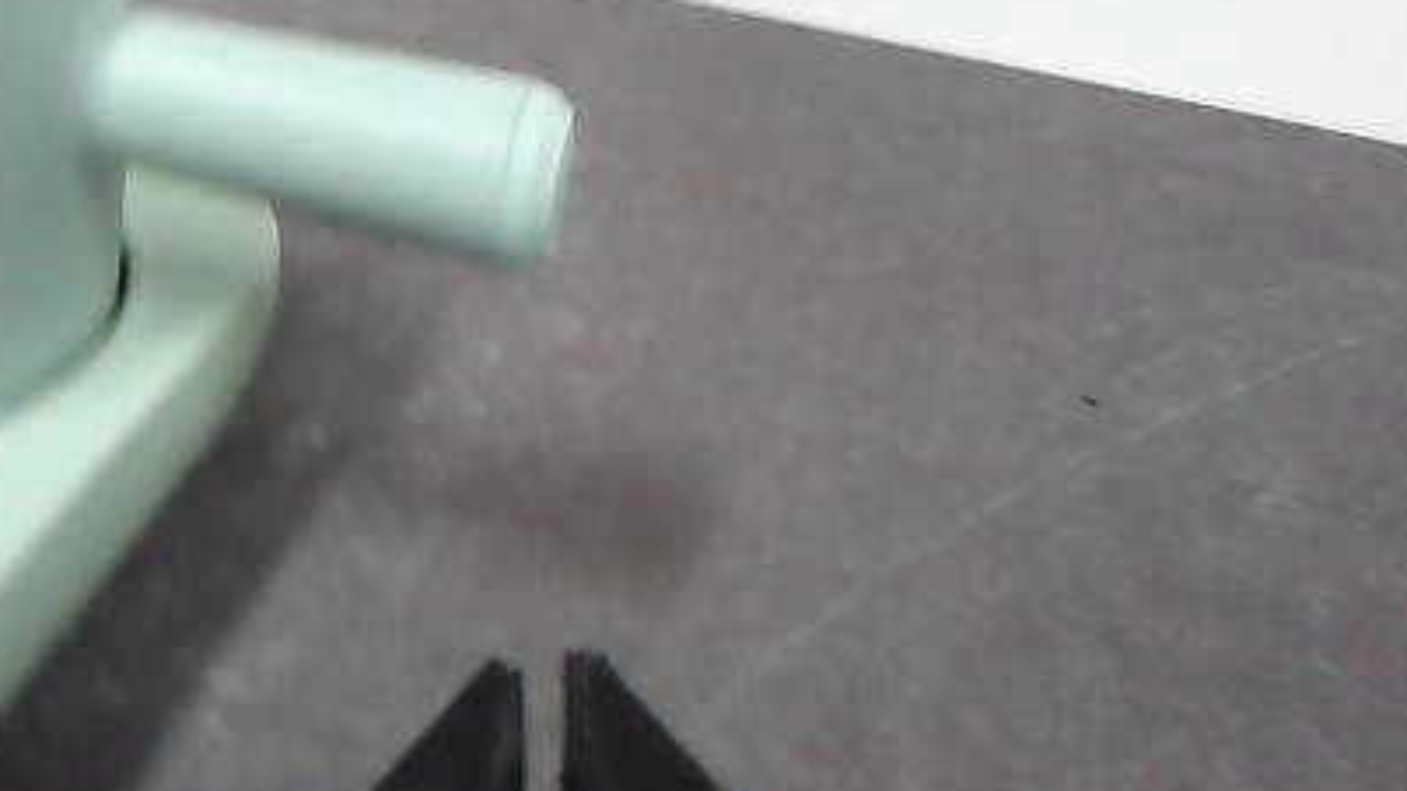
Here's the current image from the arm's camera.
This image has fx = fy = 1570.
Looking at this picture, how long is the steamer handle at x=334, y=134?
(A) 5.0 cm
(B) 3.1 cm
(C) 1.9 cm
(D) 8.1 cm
D

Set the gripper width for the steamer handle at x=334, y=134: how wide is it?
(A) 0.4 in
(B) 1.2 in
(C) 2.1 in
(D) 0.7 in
B

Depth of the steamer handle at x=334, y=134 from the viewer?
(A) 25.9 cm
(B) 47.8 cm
A

